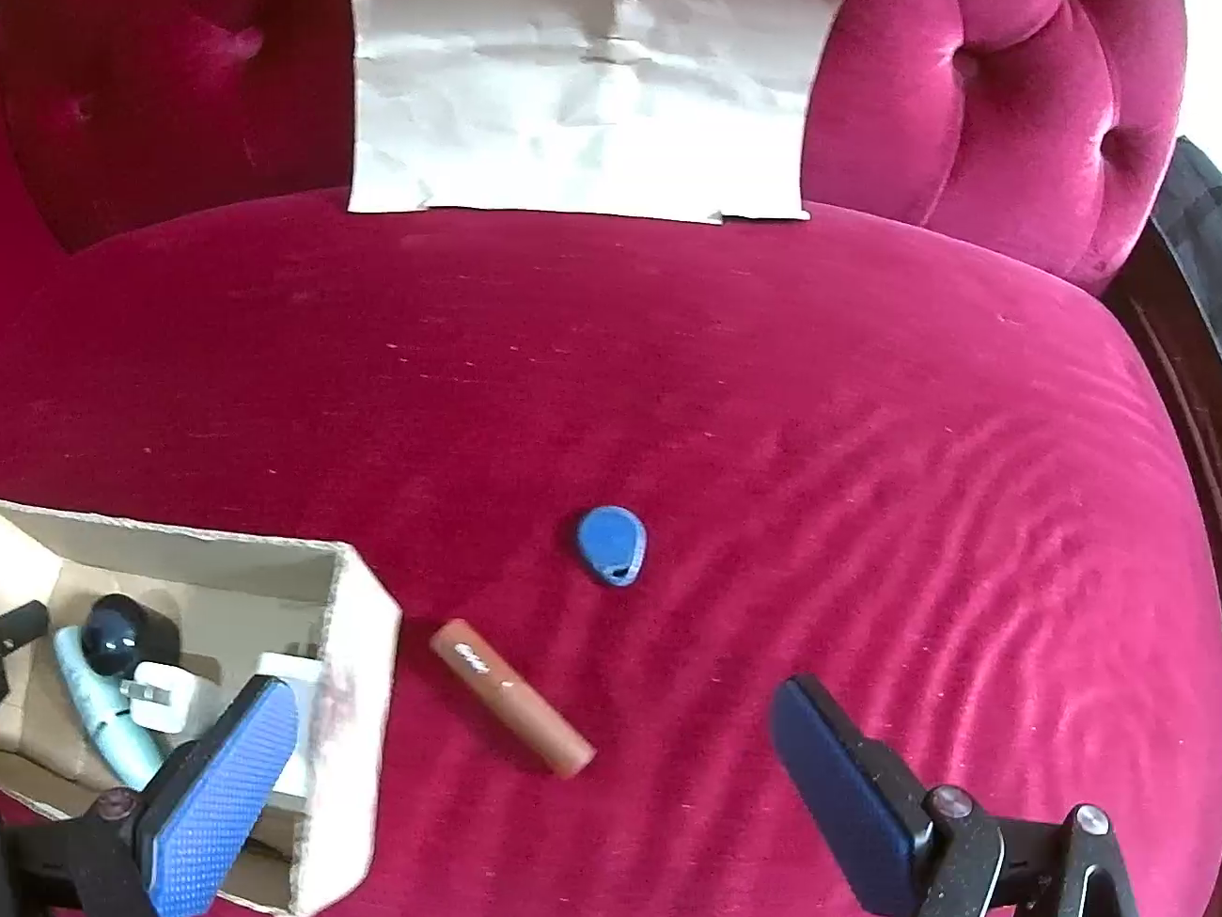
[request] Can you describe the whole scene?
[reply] A deep red velvet seat with a buttoned back fills most of the view, with a creased sheet of white paper against the backrest. A blue fob and a brown cylinder lie on the seat, and at the left an open cardboard box holds a white plug adapter, a pale blue item and a shiny black object, among other things. Two gripper fingers with blue pads reach in from the bottom of the view.
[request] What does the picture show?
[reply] It shows a gripper's two blue-padded fingers over a plush red seat holding a blue fob, a brown tube and a cardboard box with small objects inside.
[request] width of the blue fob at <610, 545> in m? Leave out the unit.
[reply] 0.029
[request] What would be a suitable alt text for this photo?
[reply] A blue key fob and a brown tube lie on a crimson velvet seat beside an open cardboard box of small items.
